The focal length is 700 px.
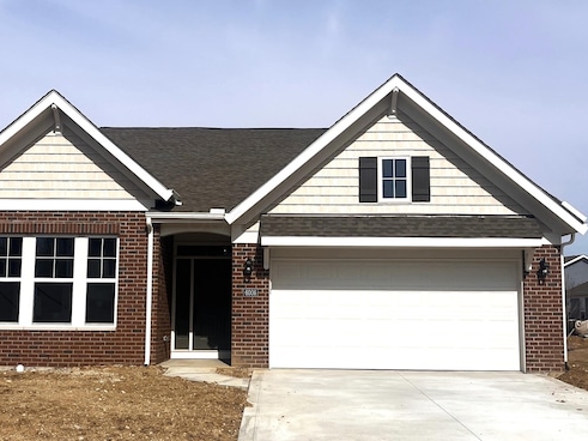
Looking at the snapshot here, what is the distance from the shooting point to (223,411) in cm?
906

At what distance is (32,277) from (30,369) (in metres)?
1.76

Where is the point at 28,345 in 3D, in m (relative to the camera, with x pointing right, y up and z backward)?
(-5.13, -2.41, -13.21)

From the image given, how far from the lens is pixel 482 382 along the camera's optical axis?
39.9 ft

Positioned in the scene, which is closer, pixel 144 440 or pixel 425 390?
pixel 144 440

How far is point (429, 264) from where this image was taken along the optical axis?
1387 cm

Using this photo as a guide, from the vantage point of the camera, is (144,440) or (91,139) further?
(91,139)

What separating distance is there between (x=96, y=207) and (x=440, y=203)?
6.74 m

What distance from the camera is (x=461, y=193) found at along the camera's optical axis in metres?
13.8

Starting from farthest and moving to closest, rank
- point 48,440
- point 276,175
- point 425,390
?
point 276,175
point 425,390
point 48,440

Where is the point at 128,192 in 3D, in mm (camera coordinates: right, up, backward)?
(-3249, 554, -13547)

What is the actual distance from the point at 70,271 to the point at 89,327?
116 centimetres

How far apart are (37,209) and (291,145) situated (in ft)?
22.8

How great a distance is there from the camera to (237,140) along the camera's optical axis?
60.1 ft

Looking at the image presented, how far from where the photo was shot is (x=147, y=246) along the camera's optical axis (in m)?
13.4

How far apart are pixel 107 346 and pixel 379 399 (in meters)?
5.67

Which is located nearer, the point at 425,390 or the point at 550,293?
the point at 425,390

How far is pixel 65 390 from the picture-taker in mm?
10363

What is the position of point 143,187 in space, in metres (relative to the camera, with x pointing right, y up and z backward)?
(-2.94, 0.64, -13.46)

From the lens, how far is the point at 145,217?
13.5 m

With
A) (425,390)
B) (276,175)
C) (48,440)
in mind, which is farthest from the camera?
(276,175)

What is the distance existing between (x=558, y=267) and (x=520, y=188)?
5.54ft

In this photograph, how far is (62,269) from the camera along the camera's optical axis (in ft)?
43.9
